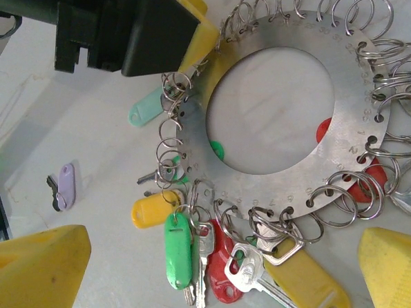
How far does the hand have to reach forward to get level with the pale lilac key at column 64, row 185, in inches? The pale lilac key at column 64, row 185 is 6.0 inches ahead.
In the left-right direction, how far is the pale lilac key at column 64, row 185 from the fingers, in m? Probably 0.159 metres to the left.
